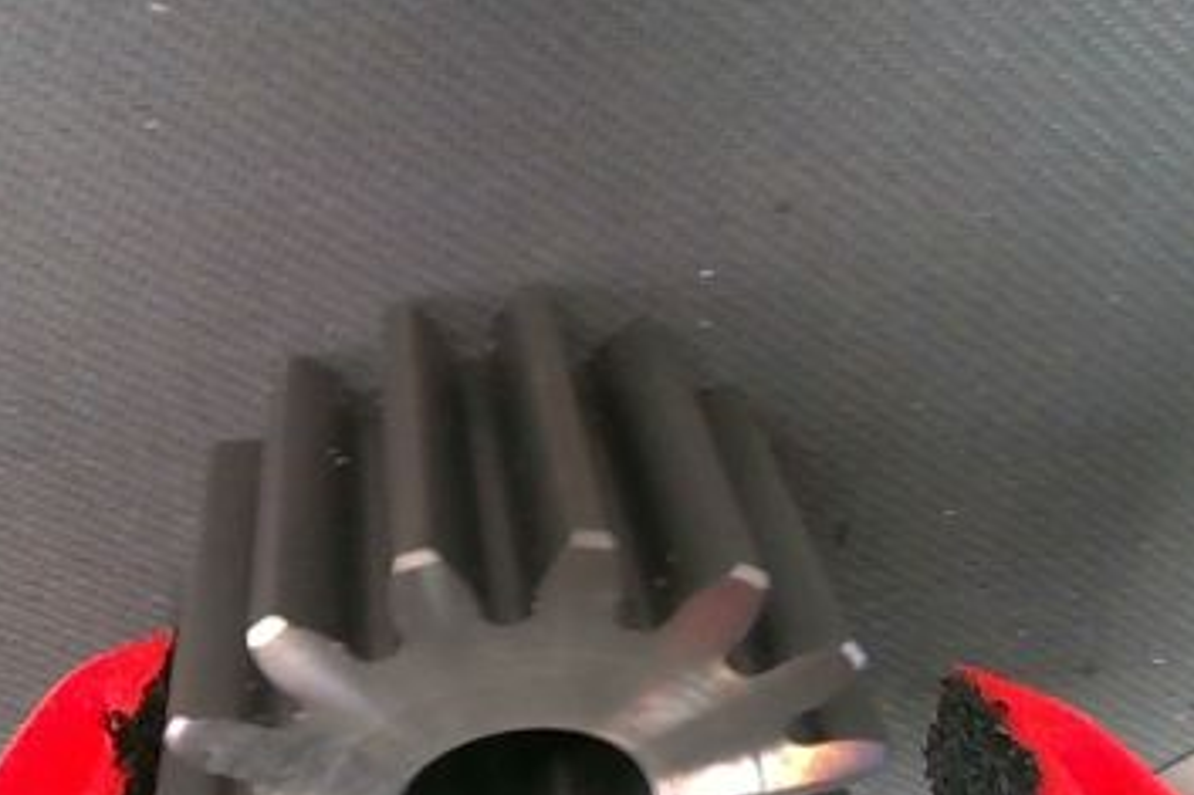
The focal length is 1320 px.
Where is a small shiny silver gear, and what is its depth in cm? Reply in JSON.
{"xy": [515, 695], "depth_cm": 7.0}
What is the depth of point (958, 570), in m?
0.10
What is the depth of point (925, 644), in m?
0.10
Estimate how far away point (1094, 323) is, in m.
0.09
